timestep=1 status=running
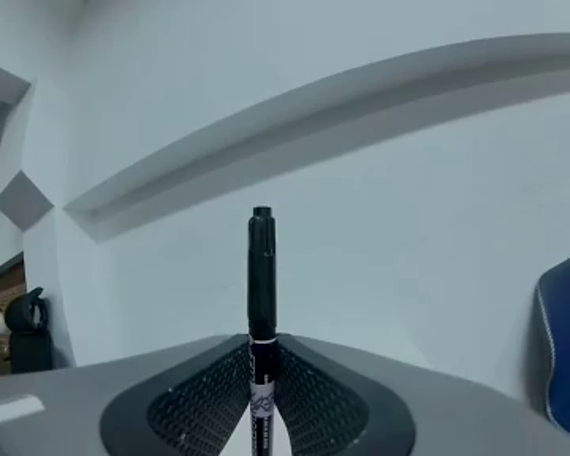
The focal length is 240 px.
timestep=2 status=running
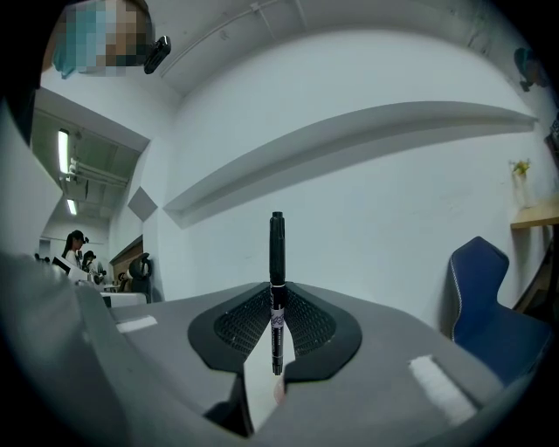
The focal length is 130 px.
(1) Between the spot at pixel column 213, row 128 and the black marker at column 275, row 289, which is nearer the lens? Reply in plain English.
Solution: Comparing the black marker at column 275, row 289 with the spot at pixel column 213, row 128, the nearer to the camera is the black marker at column 275, row 289.
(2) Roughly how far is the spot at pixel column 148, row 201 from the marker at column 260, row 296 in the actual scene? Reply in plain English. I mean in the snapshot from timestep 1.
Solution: The marker at column 260, row 296 lies at a distance from the spot at pixel column 148, row 201 of about 91 cm.
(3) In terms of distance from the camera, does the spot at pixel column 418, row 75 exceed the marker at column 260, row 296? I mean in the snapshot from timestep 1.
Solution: Yes.
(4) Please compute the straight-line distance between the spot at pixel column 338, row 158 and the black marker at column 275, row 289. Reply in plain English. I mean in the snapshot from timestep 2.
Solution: The 3D distance between the spot at pixel column 338, row 158 and the black marker at column 275, row 289 comes to 65 cm.
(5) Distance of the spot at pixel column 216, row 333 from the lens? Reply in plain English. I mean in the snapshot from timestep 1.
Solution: The distance between the lens and the spot at pixel column 216, row 333 is 72 cm.
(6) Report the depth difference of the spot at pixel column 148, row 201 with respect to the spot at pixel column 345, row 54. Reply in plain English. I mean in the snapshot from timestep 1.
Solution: The spot at pixel column 148, row 201 is more remote from the camera than the spot at pixel column 345, row 54 by 31 cm.
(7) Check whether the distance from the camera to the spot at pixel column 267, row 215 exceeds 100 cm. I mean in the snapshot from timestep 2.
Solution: No.
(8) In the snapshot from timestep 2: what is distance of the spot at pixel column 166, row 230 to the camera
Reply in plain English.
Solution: The z-distance from the camera to the spot at pixel column 166, row 230 is 75 cm.
